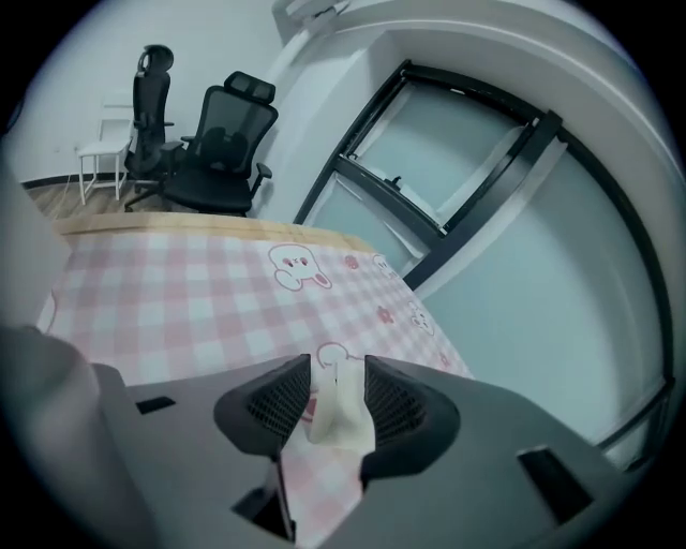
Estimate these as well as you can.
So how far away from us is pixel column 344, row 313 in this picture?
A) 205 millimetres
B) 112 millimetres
A
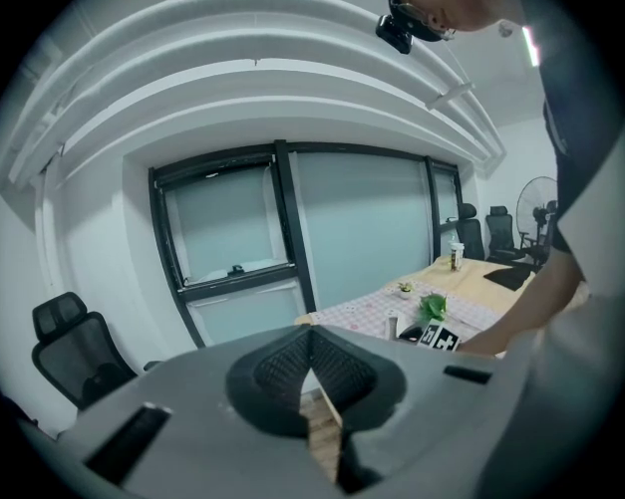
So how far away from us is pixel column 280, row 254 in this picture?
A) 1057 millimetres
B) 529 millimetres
A
